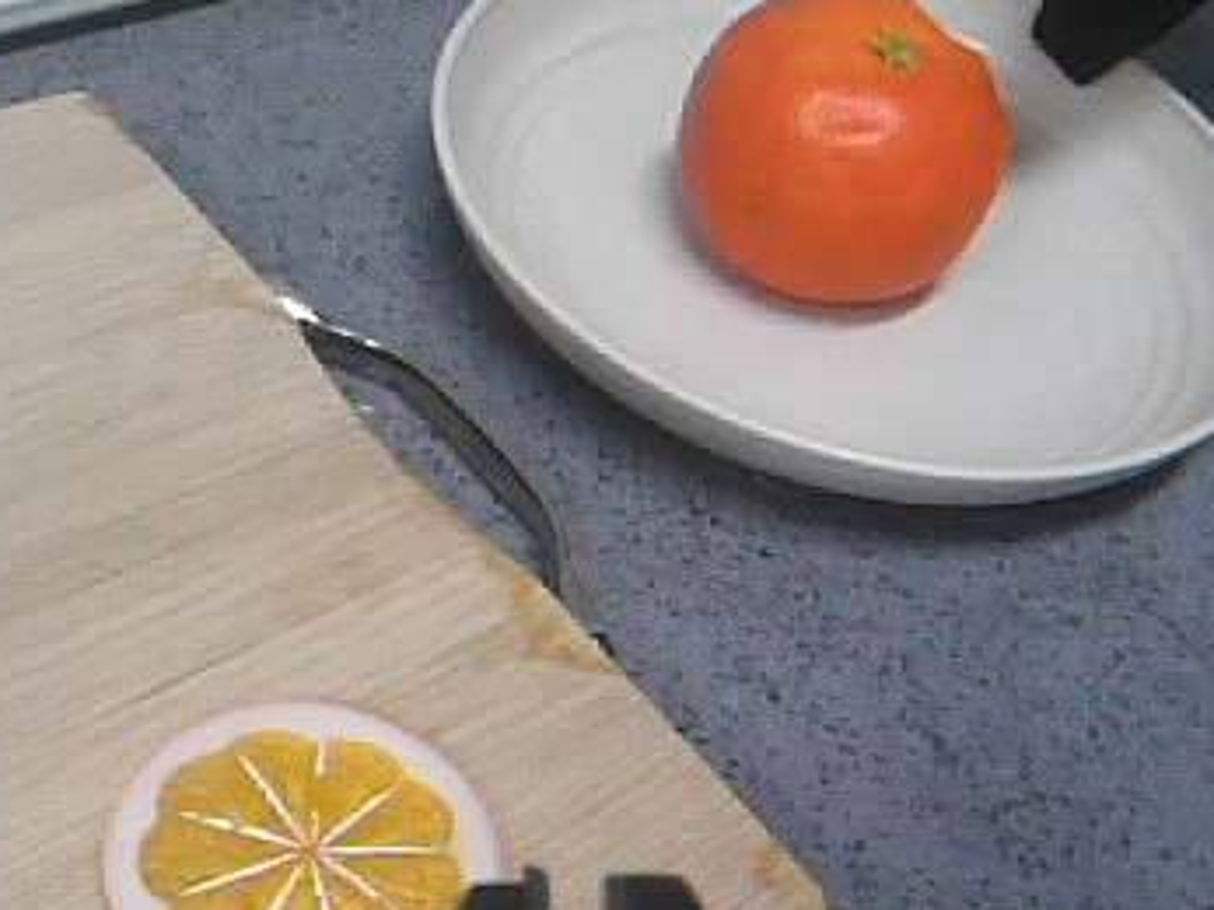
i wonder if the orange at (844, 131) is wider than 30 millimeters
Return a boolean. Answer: True
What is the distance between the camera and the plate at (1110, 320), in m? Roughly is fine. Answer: About 0.41 meters.
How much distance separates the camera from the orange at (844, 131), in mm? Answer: About 361 millimeters.
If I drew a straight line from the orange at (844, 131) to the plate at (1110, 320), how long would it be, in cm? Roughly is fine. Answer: About 9 centimeters.
